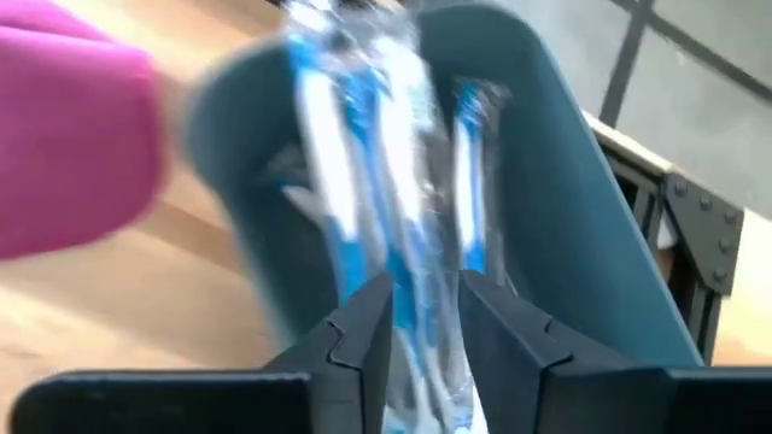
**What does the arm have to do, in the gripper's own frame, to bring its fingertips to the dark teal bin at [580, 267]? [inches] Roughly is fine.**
3 inches right / 1 inch down / 2 inches forward

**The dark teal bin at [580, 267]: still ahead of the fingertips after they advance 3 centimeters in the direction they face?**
yes

